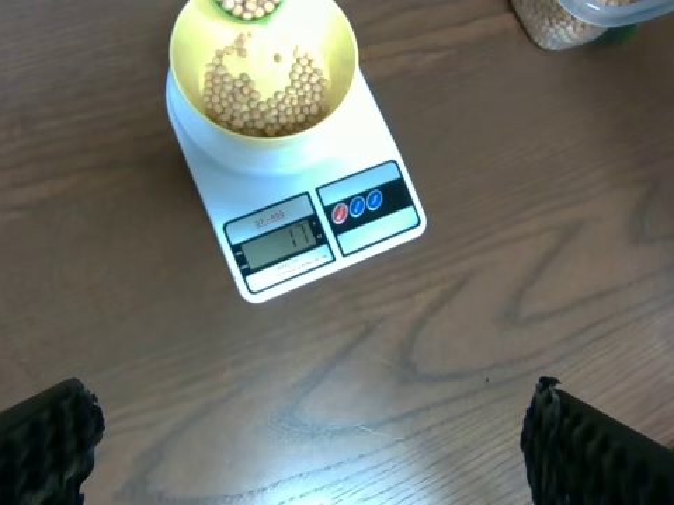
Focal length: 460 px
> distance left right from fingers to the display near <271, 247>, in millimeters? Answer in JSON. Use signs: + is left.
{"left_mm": 32}
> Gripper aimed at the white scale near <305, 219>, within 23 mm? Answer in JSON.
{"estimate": false}
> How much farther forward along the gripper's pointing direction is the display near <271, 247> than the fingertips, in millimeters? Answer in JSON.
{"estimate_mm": 227}
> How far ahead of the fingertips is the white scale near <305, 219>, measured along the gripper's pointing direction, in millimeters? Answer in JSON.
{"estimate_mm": 241}
